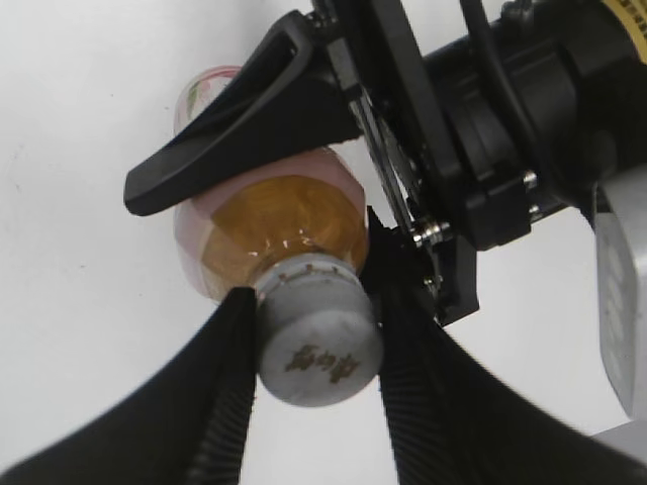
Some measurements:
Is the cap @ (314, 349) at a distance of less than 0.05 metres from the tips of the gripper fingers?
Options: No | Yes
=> Yes
